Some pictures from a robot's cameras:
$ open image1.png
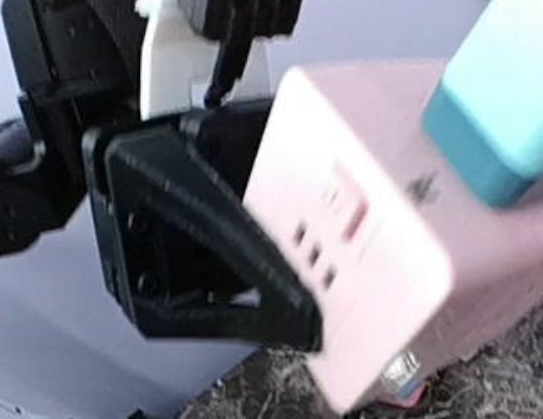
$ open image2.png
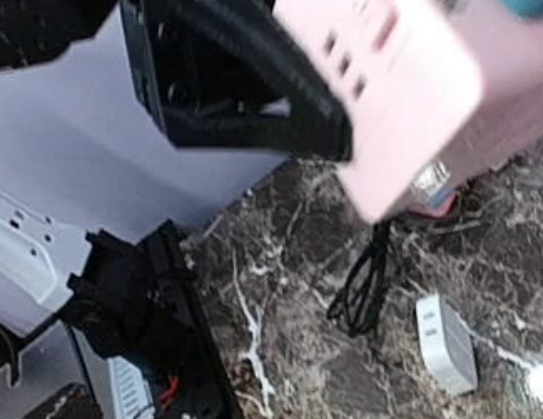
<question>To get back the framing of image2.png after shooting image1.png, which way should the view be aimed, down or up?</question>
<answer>down</answer>
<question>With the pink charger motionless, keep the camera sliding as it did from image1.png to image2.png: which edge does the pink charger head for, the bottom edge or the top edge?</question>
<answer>the top edge</answer>
